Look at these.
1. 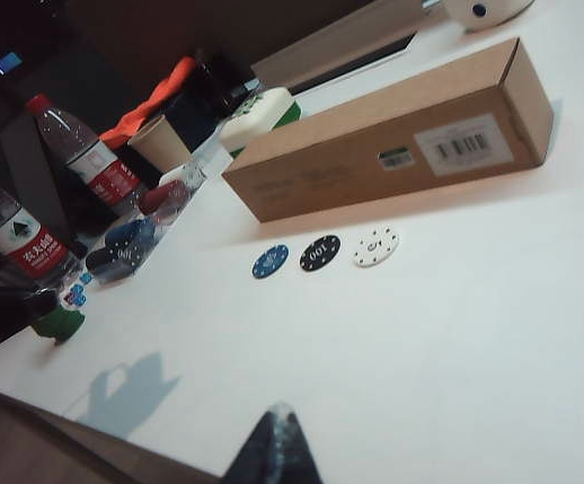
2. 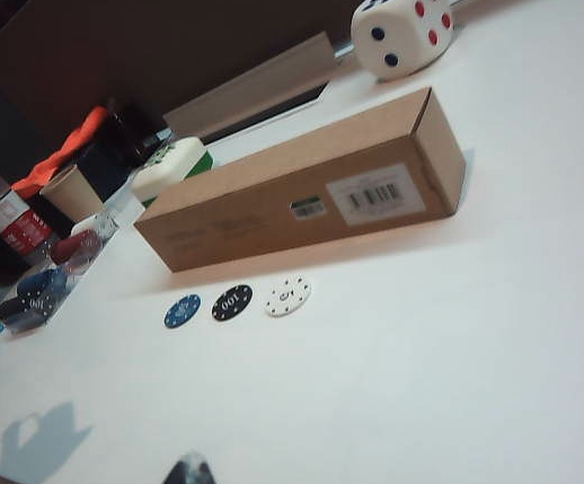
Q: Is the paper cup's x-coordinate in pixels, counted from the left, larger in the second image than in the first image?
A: No
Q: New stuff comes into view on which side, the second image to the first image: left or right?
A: Left
